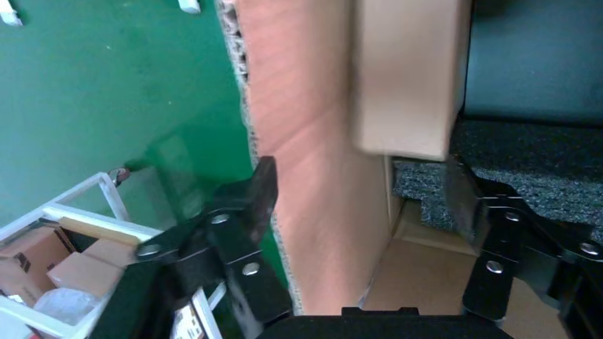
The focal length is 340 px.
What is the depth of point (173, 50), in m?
1.034
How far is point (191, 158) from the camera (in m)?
1.341
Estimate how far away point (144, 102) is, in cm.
124.2
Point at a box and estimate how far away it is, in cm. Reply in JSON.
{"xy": [82, 272], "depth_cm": 99.6}
